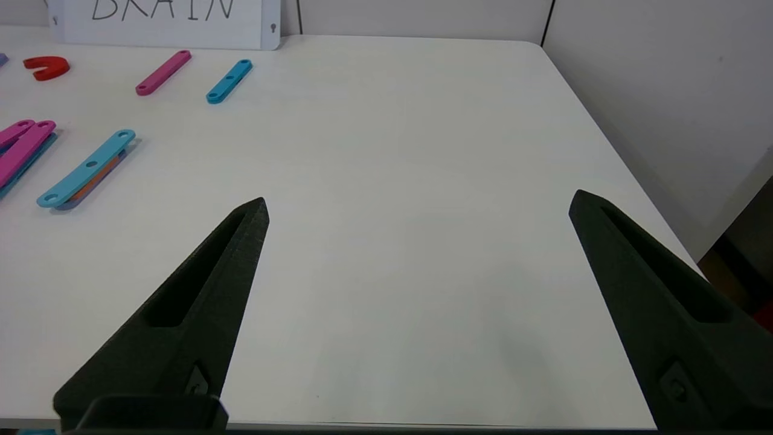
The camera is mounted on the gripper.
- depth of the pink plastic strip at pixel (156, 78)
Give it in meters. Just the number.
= 0.494
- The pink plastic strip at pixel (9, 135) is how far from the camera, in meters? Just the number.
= 0.385
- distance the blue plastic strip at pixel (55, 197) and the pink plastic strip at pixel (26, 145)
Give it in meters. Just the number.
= 0.101
